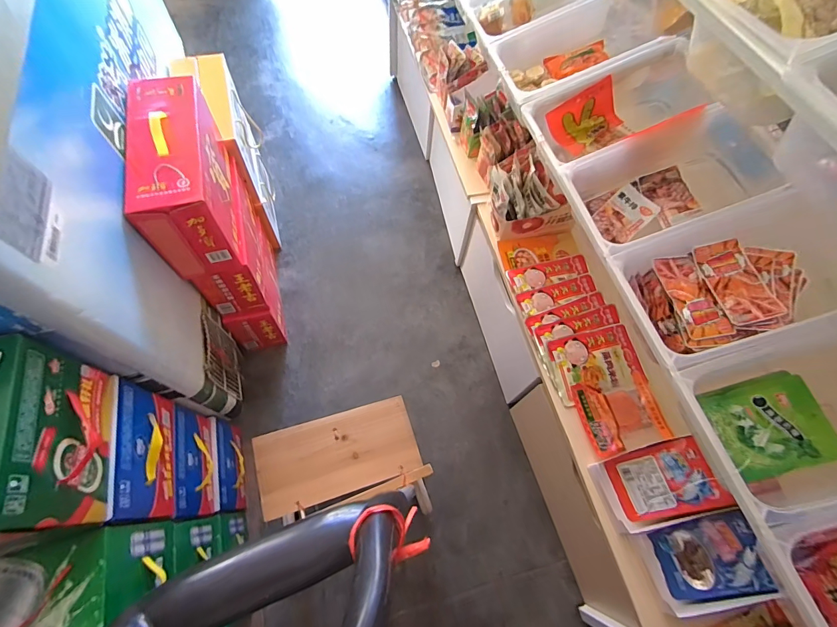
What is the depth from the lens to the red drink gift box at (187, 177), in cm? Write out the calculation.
Opposite edges: (167, 77), (187, 281)
Actual size across the view ~ 40.6 cm
Size in the image = sqrt((187 - 167)**2 + (281 - 77)**2) = 205 px
Focal length ~ 390 px
Distance from the camera = focal length * actual size / size in the image = 390 * 40.6 / 205 = 77.2 cm
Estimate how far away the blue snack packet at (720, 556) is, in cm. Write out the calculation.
Opposite edges: (660, 568), (757, 540)
Actual size across the view ~ 16.6 cm
Size in the image = sqrt((757 - 660)**2 + (568 - 540)**2) = 101 px
Distance from the camera = focal length * actual size / size in the image = 390 * 16.6 / 101 = 64.1 cm
